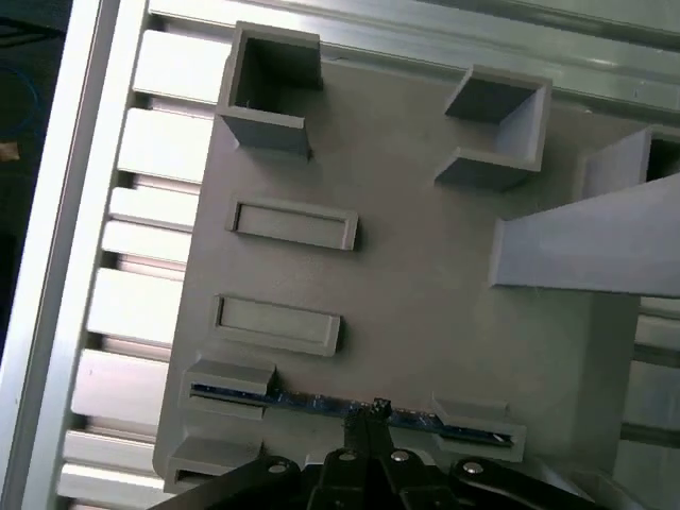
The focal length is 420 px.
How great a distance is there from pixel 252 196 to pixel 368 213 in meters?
0.054

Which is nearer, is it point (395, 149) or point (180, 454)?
point (180, 454)

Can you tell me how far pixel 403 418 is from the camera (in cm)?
18.6

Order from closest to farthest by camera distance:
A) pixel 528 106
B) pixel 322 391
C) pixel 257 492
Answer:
pixel 257 492 < pixel 528 106 < pixel 322 391

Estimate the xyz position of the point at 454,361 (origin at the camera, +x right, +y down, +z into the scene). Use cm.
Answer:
(5.4, 4.8, 19.8)

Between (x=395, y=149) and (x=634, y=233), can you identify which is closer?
(x=634, y=233)

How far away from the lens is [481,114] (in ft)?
0.629

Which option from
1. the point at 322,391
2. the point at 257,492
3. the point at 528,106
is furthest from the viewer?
the point at 322,391

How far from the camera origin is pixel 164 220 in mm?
203

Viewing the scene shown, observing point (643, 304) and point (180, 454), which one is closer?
point (180, 454)

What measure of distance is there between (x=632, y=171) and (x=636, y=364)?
102mm

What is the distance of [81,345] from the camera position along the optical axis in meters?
0.201

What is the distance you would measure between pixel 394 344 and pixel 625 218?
0.111 metres

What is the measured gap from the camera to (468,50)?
0.684 ft

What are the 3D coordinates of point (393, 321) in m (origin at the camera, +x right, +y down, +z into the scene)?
(0.026, 0.028, 0.197)

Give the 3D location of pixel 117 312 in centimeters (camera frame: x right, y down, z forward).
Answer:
(-10.6, 2.5, 20.1)

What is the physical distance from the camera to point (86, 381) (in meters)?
0.200

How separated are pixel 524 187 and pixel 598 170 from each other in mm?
32

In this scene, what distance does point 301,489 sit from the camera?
10.7 centimetres

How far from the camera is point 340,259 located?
19.7 centimetres

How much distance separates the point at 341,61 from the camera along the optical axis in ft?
0.674

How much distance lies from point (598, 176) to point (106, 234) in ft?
0.762

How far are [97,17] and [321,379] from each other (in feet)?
0.678
